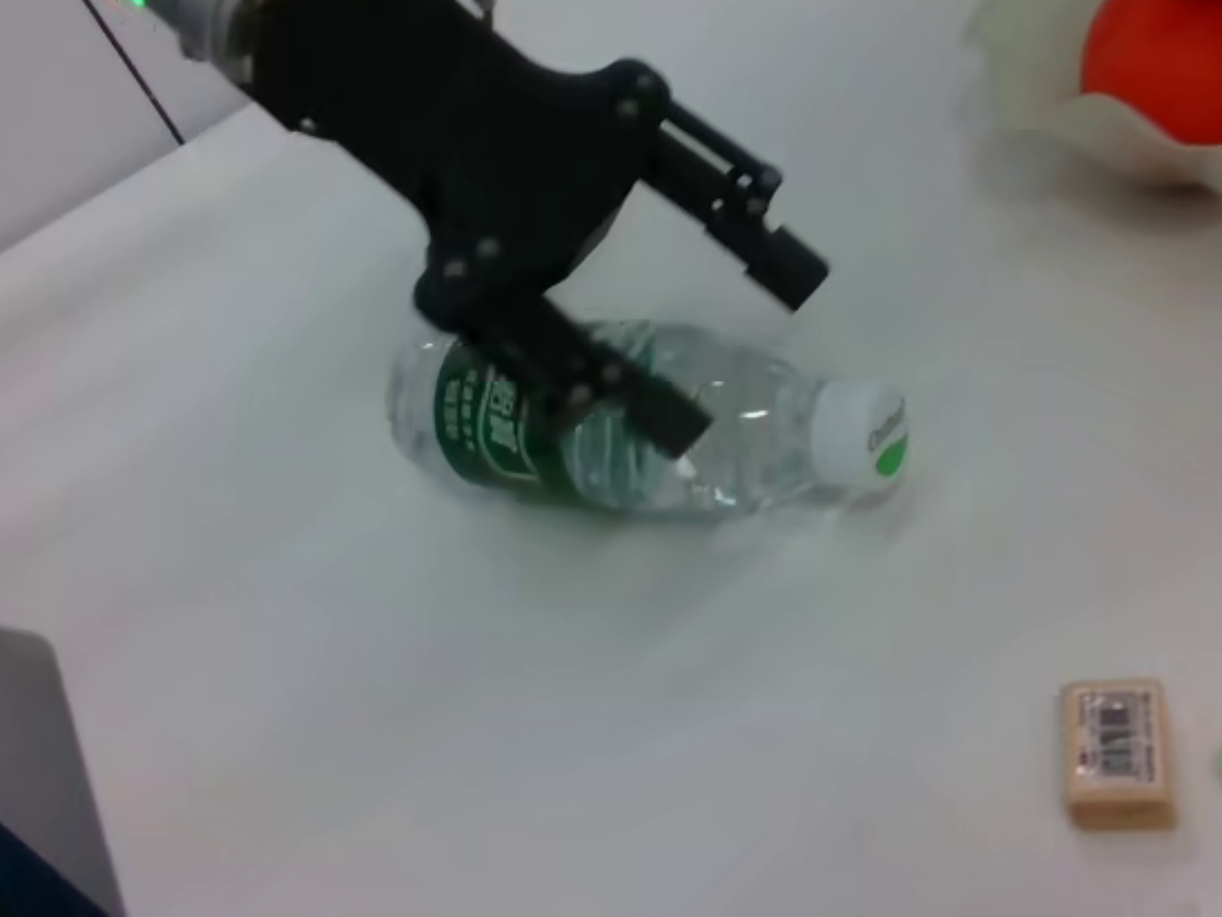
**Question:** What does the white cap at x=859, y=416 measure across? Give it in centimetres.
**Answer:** 2.7 cm

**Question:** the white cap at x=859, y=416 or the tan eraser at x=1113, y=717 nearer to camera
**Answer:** the tan eraser

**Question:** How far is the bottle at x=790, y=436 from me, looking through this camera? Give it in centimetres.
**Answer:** 38.7 cm

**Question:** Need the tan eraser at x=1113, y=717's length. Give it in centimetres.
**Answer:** 3.3 cm

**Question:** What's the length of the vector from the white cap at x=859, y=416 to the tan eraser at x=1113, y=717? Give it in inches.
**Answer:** 4.2 in

